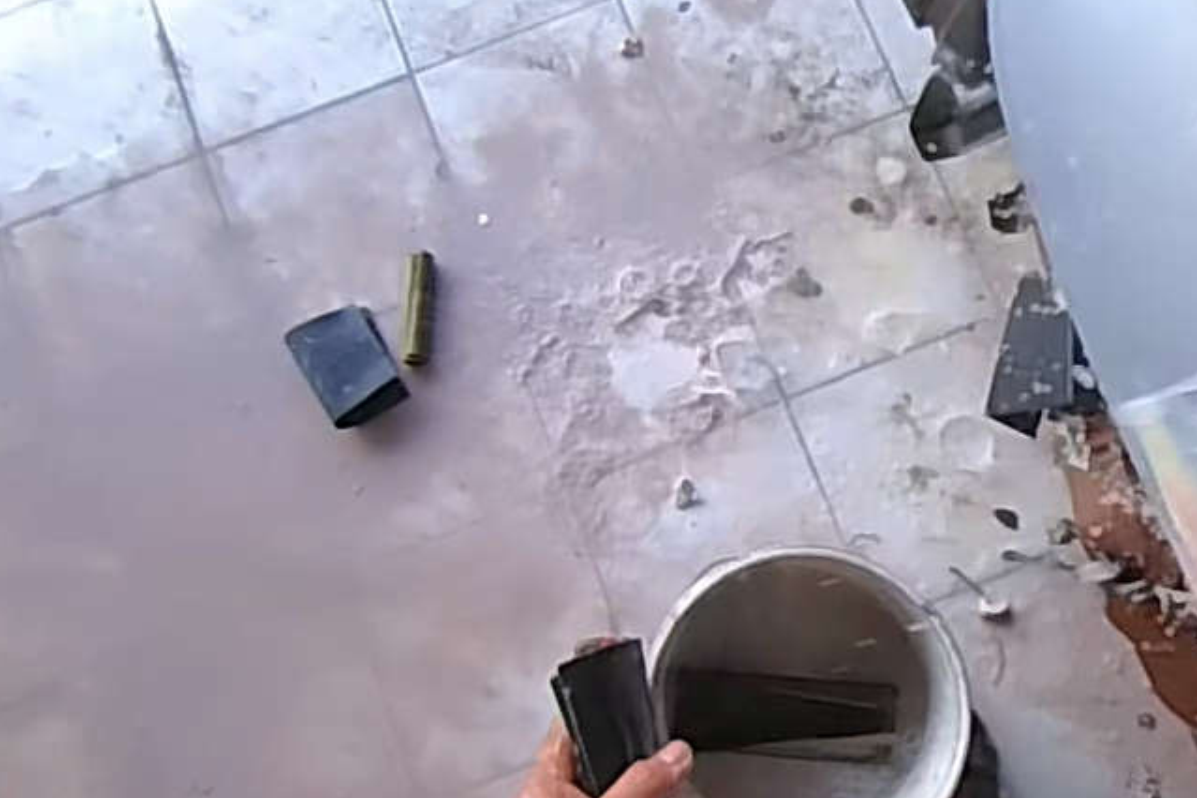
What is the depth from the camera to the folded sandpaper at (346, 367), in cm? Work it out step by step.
Edge pixels: (319, 315), (375, 419)
Actual size across the view ≈ 15.2 cm
Size in the image = √((375 - 319)² + (419 - 315)²) = 118 px
Focal length ≈ 1100 px
Depth = focal length × actual size / size in the image = 1100 × 15.2 / 118 = 141.7 cm
